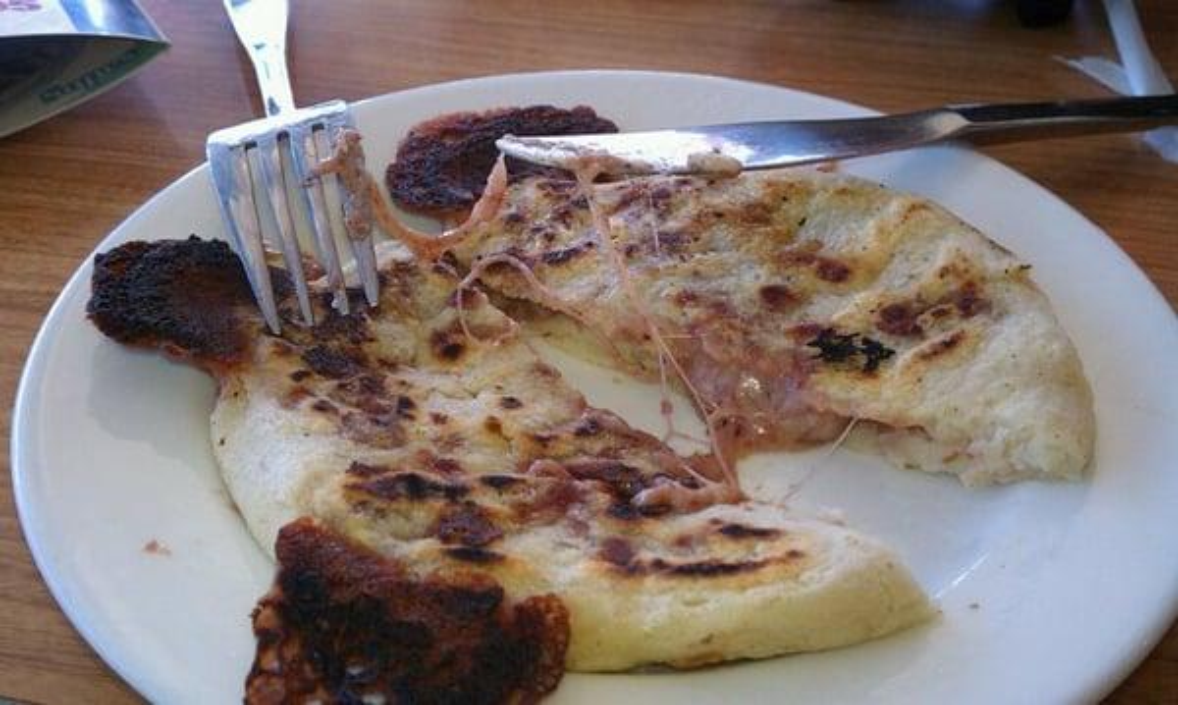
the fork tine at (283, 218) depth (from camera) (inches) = 14.2
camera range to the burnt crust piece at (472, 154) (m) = 0.409
